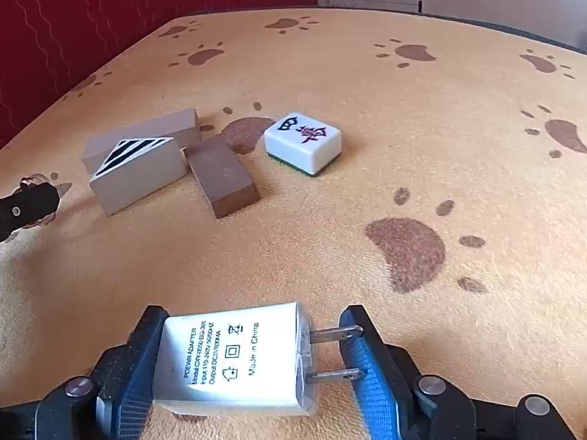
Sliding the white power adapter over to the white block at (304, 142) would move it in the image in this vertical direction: up.
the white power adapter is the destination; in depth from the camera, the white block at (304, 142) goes closer
